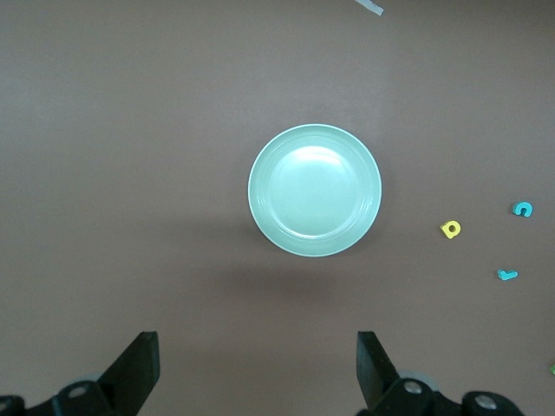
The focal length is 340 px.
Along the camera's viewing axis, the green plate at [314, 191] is 0.516 metres out.
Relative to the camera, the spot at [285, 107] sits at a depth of 0.506 metres.
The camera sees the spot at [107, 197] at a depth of 0.535 metres.
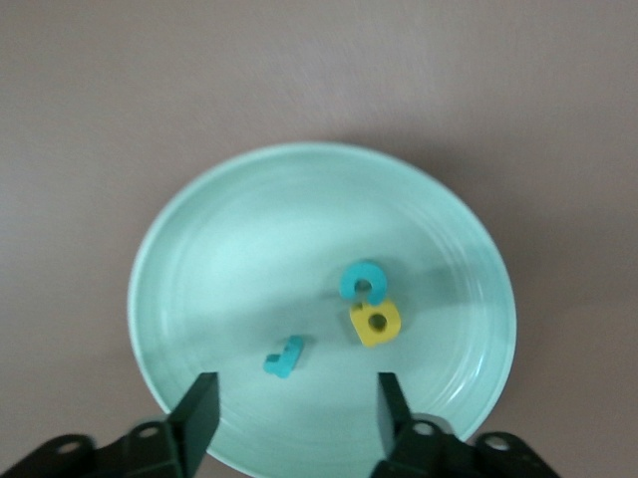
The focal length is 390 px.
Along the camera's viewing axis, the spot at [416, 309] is 0.207 metres out.
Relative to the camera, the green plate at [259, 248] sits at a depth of 0.205 metres.
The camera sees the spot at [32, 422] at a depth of 0.257 metres.
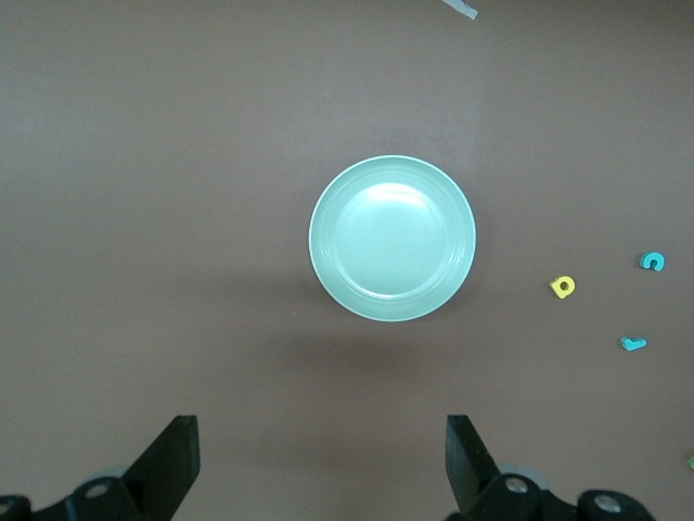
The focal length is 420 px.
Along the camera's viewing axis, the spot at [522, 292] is 0.526 metres out.
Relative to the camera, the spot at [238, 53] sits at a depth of 0.498 metres.
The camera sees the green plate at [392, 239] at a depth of 0.516 metres.
